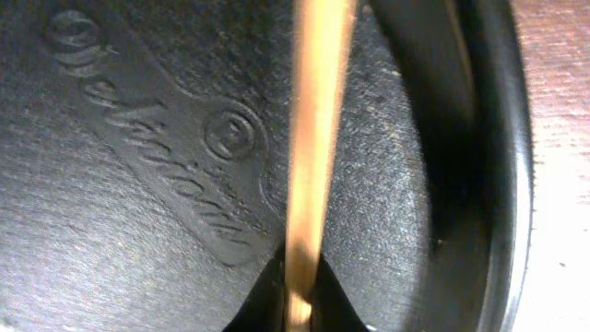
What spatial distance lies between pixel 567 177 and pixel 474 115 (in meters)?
0.038

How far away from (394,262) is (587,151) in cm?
6.2

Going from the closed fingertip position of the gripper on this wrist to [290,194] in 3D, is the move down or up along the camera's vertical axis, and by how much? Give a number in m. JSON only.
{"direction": "up", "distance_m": 0.027}

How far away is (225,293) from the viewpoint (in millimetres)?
101

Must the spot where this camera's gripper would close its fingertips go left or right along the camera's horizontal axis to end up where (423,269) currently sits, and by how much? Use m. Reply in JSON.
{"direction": "right", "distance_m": 0.042}

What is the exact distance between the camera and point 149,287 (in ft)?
0.331

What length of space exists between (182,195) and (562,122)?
10.6 cm

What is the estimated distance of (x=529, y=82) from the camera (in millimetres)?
75

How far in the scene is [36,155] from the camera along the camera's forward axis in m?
0.082

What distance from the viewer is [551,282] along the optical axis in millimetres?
101

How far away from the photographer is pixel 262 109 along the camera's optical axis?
76 millimetres

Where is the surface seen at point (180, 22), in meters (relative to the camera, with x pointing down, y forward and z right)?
(-0.033, 0.069, -0.026)

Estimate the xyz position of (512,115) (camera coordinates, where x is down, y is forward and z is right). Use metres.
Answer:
(-0.012, 0.072, 0.054)

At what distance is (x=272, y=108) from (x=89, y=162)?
5.4 centimetres

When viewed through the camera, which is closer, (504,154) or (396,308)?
(504,154)

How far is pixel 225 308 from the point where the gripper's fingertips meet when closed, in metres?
0.029

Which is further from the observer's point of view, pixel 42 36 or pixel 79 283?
pixel 79 283

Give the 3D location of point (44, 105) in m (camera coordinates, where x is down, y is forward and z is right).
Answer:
(-0.015, 0.077, -0.064)

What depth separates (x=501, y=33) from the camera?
66 mm

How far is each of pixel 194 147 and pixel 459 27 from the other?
0.233 ft

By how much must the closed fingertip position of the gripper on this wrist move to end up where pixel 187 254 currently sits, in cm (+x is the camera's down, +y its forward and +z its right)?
(-0.6, 0.0, -3.3)

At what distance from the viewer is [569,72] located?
7.5cm

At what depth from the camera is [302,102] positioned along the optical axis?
7.4 cm

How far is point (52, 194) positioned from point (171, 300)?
0.050 metres
